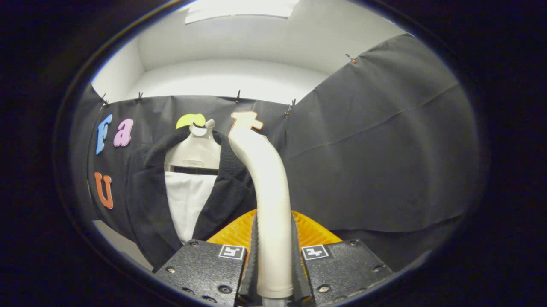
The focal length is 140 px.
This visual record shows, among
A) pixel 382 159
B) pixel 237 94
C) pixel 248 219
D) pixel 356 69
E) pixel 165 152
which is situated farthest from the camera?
pixel 237 94

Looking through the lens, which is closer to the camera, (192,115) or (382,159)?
(382,159)

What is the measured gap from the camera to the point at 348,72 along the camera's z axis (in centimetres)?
39.0

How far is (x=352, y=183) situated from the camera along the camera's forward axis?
0.385 meters

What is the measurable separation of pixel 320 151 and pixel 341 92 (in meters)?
0.296

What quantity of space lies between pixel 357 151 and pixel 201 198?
44.5cm

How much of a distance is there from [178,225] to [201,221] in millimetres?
61

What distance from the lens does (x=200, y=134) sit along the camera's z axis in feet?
0.919

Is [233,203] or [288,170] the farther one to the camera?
[288,170]

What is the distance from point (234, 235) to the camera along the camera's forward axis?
0.274 ft

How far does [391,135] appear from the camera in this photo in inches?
10.73

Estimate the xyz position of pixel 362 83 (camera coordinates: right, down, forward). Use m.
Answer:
(0.296, -0.289, 0.345)

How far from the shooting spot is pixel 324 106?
1.772ft

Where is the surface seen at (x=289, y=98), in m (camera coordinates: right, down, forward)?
(0.100, -0.528, 1.010)

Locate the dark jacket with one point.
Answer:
(147, 204)

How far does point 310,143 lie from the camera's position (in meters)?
0.625

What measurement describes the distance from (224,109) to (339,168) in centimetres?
75.5

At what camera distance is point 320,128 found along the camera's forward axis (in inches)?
22.24

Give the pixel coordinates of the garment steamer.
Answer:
(269, 200)
